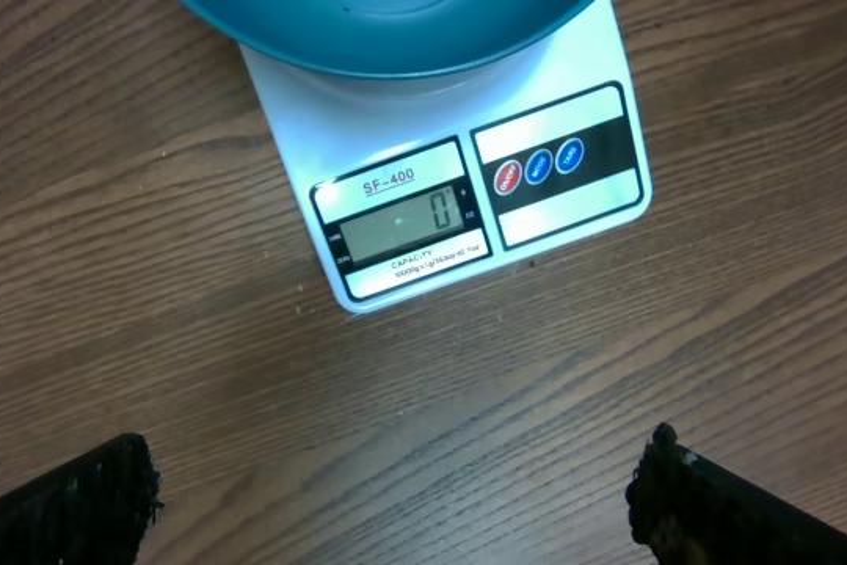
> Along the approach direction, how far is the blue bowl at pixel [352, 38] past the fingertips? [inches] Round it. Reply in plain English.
The approach depth from the fingertips to the blue bowl at pixel [352, 38] is about 6 inches.
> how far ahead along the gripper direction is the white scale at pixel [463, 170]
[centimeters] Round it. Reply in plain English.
The forward distance from the fingertips along the gripper's axis to the white scale at pixel [463, 170] is 15 centimeters.
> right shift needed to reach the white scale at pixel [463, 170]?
yes
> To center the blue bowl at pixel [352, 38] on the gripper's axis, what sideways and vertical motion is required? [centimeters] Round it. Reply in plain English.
In the end effector's frame, pointing the fingers straight at the blue bowl at pixel [352, 38] calls for a shift of 2 centimeters to the left and 7 centimeters up.
